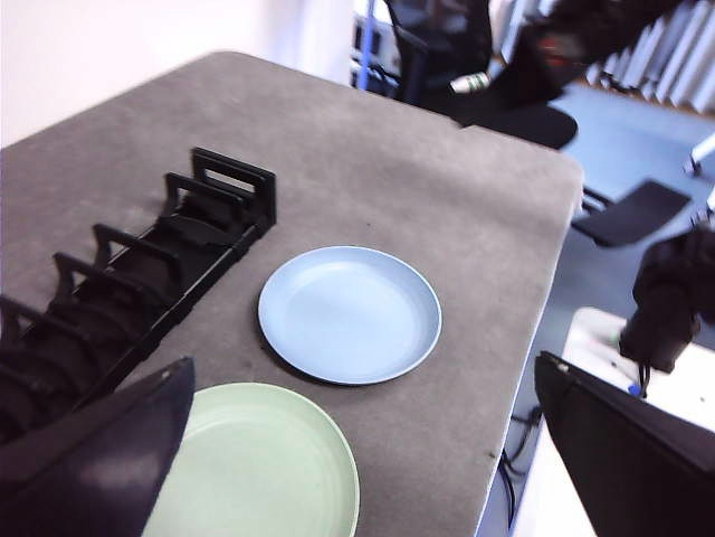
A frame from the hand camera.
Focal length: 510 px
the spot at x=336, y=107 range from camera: 93.9 cm
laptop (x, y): not found
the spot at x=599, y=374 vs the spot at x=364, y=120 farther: the spot at x=364, y=120
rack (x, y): x=134, y=291
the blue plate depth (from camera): 57.5 cm
